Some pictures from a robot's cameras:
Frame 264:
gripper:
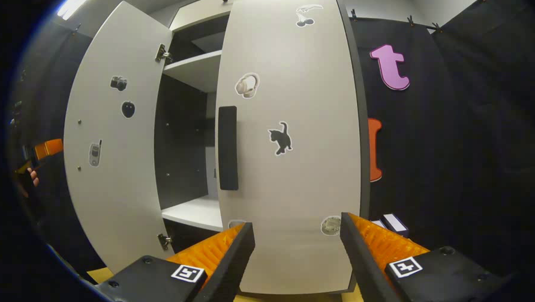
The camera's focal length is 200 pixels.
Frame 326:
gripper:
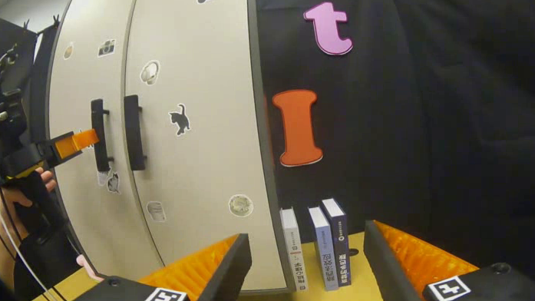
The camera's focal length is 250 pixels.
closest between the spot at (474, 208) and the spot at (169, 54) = the spot at (169, 54)
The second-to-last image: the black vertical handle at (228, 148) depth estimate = 28.6 cm
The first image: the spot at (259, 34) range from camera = 32.1 cm
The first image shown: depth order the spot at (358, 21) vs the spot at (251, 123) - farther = the spot at (358, 21)
